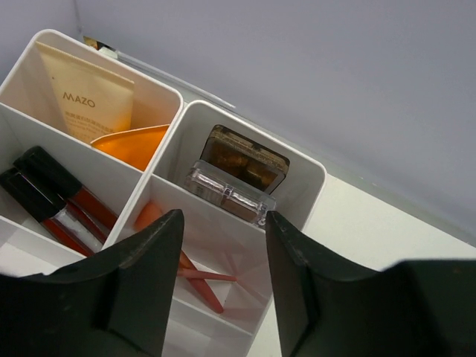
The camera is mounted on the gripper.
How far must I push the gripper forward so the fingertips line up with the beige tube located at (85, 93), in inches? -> Approx. 2.4 inches.
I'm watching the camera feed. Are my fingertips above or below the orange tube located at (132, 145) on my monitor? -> In the frame, the fingertips are below the orange tube located at (132, 145).
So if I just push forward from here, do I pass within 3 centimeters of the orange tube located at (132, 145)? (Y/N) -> N
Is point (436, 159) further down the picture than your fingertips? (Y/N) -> N.
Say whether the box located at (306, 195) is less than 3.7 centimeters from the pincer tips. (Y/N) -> N
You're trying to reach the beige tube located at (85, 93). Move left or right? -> Left, that's it.
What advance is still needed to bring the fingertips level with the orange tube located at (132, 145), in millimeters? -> 46 millimeters ahead.
